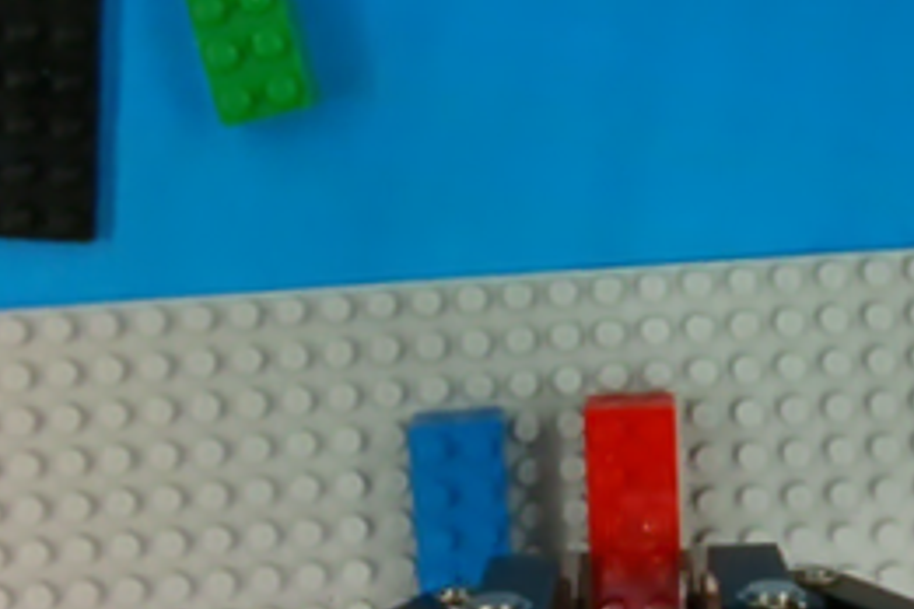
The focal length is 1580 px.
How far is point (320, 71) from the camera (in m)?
0.278
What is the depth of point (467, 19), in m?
0.278
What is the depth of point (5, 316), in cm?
27.9
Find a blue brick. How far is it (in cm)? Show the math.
Location: (453, 439)
Opposite edges: (415, 502), (505, 496)
Size in the image = sqrt((505 - 415)^2 + (502 - 496)^2) = 90 px
Physical size: about 1.5 cm
Depth = focal length * physical size / size in the image = 1580 * 1.5 / 90 = 26.3 cm
